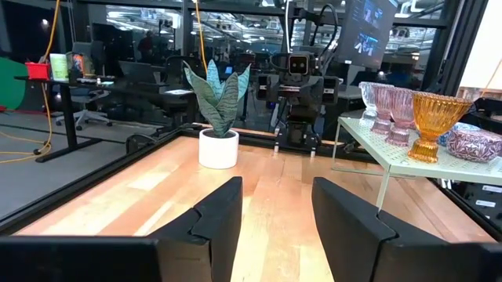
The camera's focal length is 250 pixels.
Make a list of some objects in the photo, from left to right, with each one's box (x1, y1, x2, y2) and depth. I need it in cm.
1. black desk: [14, 77, 198, 163], 210.5 cm
2. red container: [25, 63, 49, 80], 208.4 cm
3. office chair: [53, 41, 112, 131], 350.5 cm
4. black monitor: [119, 61, 156, 84], 224.0 cm
5. potted snake plant: [184, 60, 250, 169], 55.0 cm
6. white metal shelf rack: [332, 118, 502, 209], 34.9 cm
7. black monitor: [335, 0, 398, 69], 122.7 cm
8. pink glass goblet: [371, 85, 393, 135], 46.1 cm
9. pink glass goblet: [385, 88, 414, 146], 41.0 cm
10. amber glass goblet: [408, 92, 471, 163], 33.7 cm
11. purple glass bowl: [446, 129, 502, 162], 36.3 cm

